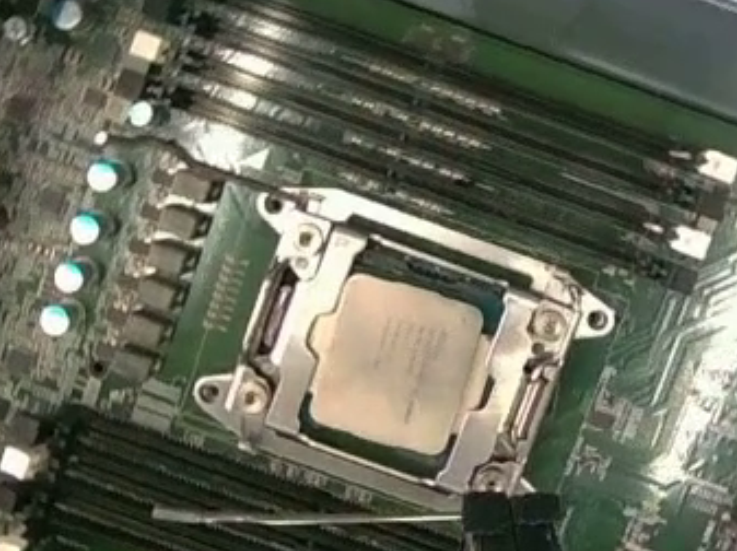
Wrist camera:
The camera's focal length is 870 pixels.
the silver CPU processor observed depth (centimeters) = 23.2
